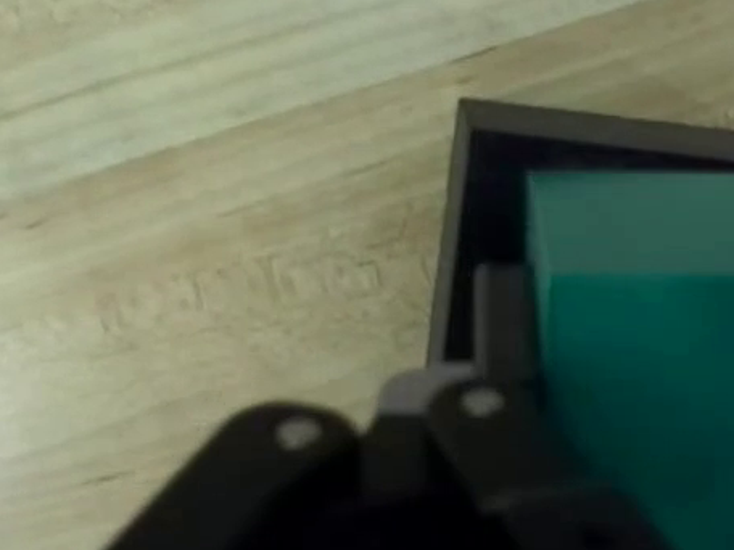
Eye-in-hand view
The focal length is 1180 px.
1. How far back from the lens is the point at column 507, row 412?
around 0.122 meters
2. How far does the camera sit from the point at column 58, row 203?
around 0.256 meters
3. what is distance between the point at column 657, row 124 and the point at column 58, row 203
around 0.126 meters
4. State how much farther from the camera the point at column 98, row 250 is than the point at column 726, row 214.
around 0.097 meters
